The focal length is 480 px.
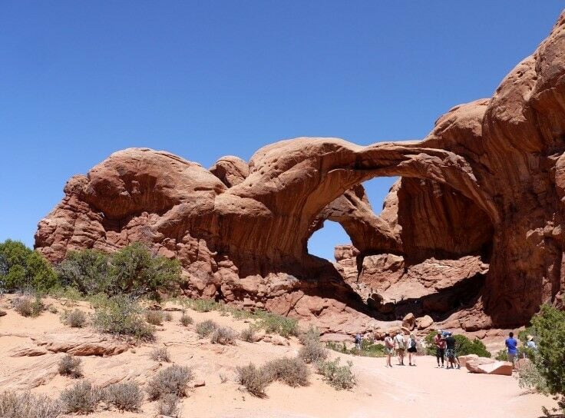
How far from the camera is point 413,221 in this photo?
3534cm

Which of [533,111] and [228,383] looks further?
[533,111]

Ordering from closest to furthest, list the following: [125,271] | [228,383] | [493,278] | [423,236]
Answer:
[228,383] < [125,271] < [493,278] < [423,236]

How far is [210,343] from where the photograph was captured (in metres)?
11.5

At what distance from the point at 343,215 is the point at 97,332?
27983 millimetres

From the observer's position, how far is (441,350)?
1560 centimetres

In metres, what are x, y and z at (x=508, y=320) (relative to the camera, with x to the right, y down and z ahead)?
(10.63, 5.25, 22.80)

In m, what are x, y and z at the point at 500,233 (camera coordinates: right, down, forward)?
(10.91, 1.21, 24.22)

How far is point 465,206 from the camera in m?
32.8

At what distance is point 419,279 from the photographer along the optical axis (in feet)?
109

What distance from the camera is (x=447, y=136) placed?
25984 mm

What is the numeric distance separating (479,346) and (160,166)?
17.7m

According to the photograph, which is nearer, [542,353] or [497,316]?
[542,353]

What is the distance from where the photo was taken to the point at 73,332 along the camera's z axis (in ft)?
35.2

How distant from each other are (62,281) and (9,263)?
121 inches

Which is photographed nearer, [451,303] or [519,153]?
[519,153]

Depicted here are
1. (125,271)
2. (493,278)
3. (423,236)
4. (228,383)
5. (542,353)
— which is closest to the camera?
(542,353)

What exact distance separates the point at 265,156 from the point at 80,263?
12.4 metres

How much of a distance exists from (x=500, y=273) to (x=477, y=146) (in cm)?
650

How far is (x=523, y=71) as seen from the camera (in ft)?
71.1

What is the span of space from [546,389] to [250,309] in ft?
64.6

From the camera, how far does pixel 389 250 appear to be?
3775cm

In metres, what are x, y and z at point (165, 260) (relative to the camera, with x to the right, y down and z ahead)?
(-5.31, 2.35, 22.00)
